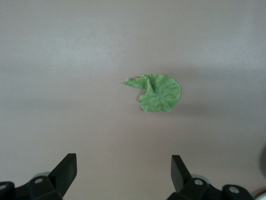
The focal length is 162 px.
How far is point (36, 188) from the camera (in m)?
0.10
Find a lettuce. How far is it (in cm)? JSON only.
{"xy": [158, 92], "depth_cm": 43.6}
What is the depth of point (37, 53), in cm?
42.1
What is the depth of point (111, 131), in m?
0.47
